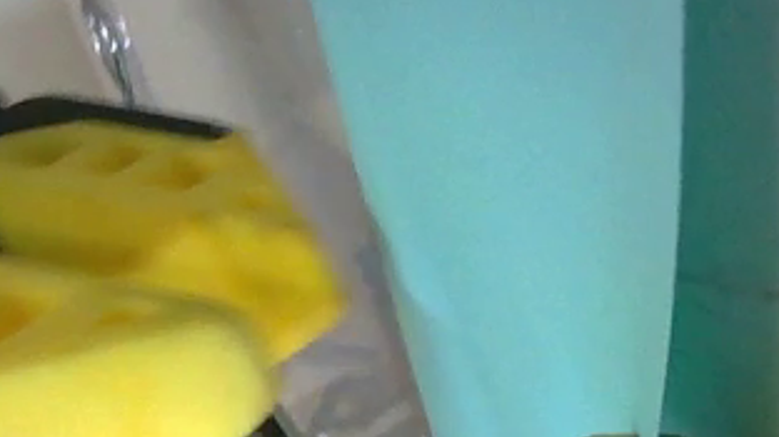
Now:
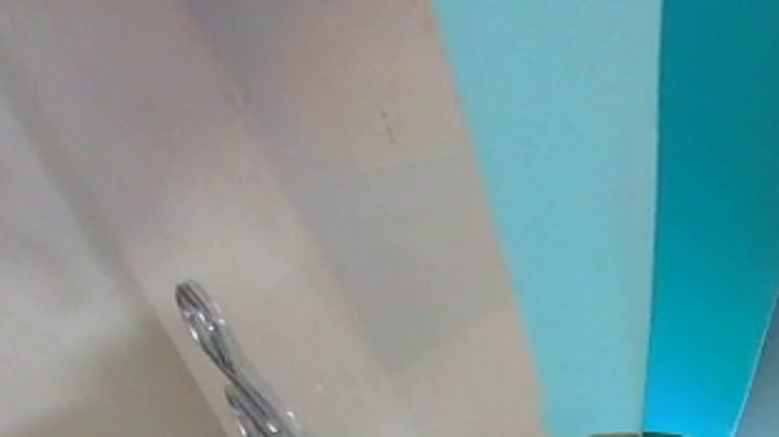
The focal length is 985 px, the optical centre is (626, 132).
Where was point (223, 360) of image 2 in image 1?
[122, 82]
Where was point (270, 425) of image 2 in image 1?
hidden
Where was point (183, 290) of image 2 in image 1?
out of view
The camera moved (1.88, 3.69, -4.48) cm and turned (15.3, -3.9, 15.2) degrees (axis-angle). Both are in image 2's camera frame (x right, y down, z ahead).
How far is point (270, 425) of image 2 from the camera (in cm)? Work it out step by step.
Same point in image 1: hidden, so can't triangulate
Depth by eye ≈ 46.0 cm
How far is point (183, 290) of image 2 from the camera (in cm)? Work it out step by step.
Same point in image 1: out of view, so can't triangulate
Depth by eye ≈ 47.8 cm
